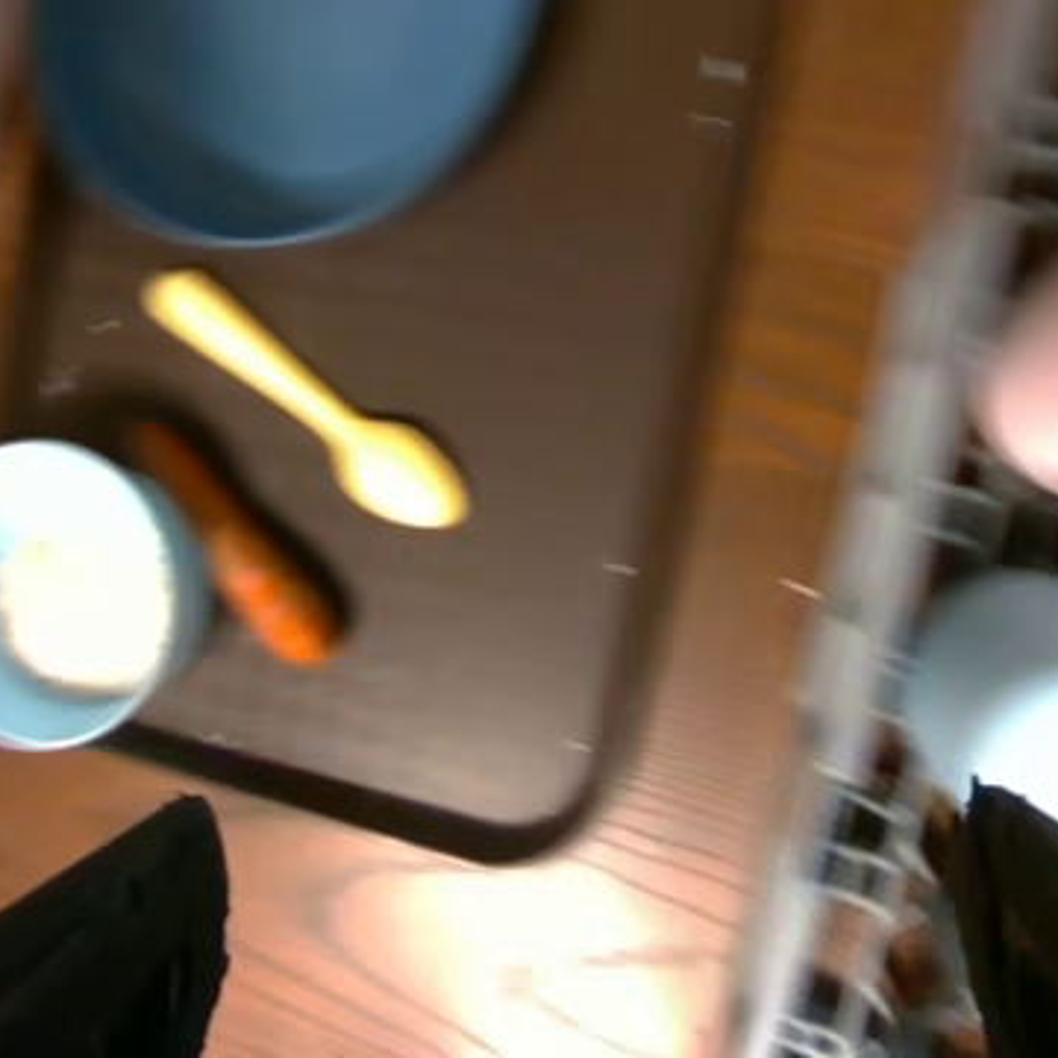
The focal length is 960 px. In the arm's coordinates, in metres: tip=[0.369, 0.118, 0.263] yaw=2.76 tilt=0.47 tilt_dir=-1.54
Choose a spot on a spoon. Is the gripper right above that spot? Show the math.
Spoon: at (392, 468)
Spot straight below the gripper: (718, 615)
Offset right in the picture ~ -0.127 m
Offset up in the picture ~ 0.056 m
Picture right, in the arm's axes = (cos(yaw), sin(yaw)) = (cos(2.76), sin(2.76)) = (-0.928, 0.372)
Picture up, in the arm's axes = (-sin(yaw), cos(yaw)) = (-0.372, -0.928)
Move = offset right * picture right + offset up * picture up = -0.127 * (-0.928, 0.372) + 0.056 * (-0.372, -0.928) = (0.097, -0.099) m
Goal = tip + move = (0.369, 0.118) + (0.097, -0.099) = (0.466, 0.019) m
Distance to move = sqrt(0.097**2 + (-0.099)**2) = 0.139 m
Lined up (within 0.02 m)? 0.139 >= 0.02, so no
